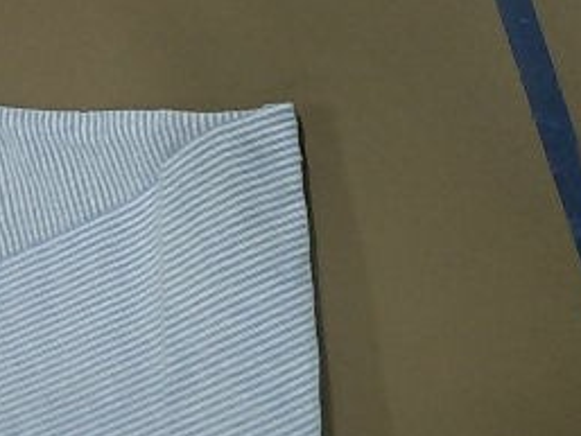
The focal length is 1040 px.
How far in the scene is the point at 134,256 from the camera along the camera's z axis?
337 mm

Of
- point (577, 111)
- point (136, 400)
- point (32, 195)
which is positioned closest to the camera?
point (577, 111)

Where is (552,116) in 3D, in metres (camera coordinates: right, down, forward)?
(0.073, -0.028, 0.284)

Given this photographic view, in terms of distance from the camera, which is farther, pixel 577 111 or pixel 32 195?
pixel 32 195

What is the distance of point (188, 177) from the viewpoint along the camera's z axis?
1.042 feet

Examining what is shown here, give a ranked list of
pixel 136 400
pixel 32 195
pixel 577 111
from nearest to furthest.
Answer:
1. pixel 577 111
2. pixel 136 400
3. pixel 32 195

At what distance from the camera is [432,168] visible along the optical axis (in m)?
0.299

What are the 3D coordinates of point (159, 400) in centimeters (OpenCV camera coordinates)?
(-3.9, 5.5, 32.8)

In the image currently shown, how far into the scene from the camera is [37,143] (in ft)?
1.166

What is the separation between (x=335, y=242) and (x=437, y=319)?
3.8cm

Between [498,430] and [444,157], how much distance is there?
3.10 inches

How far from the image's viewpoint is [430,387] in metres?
0.298

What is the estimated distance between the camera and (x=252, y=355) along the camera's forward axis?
0.310m

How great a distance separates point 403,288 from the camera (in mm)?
302

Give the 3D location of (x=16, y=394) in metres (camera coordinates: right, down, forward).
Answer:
(-0.086, 0.056, 0.354)

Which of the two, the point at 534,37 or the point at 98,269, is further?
the point at 98,269

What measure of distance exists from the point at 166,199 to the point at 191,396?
59 mm

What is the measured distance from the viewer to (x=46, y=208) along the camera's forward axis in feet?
1.162

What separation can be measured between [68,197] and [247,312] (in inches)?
3.07

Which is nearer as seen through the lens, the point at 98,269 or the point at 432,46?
the point at 432,46

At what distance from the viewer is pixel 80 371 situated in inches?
13.51

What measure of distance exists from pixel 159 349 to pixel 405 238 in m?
0.084
